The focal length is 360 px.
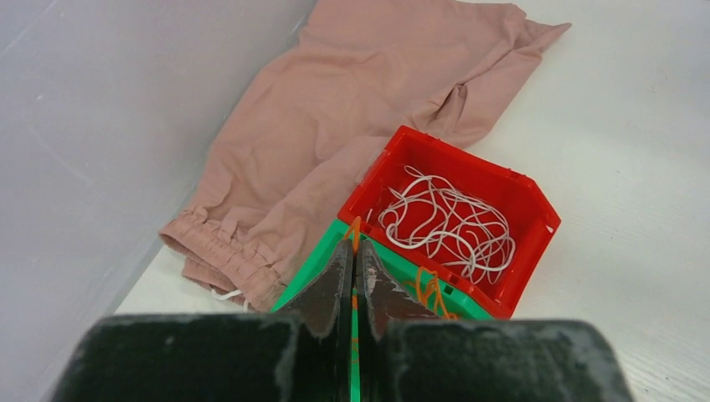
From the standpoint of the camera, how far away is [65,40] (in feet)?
1.06

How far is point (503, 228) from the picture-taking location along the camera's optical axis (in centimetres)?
37.5

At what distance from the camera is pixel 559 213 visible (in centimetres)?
38.3

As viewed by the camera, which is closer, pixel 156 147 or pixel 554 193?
pixel 554 193

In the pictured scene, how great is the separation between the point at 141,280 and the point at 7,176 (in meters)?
0.18

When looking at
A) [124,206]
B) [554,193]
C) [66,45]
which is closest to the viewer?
[66,45]

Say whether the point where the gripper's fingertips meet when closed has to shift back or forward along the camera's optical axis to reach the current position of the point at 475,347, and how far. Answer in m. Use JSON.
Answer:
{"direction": "back", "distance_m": 0.117}

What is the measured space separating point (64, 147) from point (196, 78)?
0.16 meters

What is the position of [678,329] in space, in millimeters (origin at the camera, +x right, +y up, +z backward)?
(286, -115, -323)

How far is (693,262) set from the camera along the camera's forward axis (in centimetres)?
34.1

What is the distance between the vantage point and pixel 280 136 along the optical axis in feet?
1.55

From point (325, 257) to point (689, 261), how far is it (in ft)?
1.14

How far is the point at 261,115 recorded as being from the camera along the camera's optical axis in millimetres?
487

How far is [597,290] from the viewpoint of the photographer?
0.35m

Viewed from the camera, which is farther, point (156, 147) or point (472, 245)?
point (156, 147)

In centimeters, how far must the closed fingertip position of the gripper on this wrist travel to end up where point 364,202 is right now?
21.3

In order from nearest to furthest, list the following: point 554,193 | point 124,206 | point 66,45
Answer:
point 66,45 < point 554,193 < point 124,206

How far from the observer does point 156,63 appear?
400 millimetres

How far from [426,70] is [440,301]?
30.7cm

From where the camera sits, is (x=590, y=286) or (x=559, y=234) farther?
(x=559, y=234)

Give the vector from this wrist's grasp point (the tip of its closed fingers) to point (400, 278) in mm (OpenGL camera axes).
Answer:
(38, -50, -175)

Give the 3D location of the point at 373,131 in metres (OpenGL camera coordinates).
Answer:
(0.016, 0.086, -0.443)

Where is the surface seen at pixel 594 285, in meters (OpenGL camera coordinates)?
(0.228, -0.081, -0.350)

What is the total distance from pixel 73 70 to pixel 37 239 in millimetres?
173

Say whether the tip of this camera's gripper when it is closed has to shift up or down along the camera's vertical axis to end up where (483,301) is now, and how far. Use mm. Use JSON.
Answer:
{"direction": "down", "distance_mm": 65}

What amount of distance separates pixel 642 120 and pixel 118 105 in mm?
576

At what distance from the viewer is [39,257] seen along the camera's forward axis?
1.218 feet
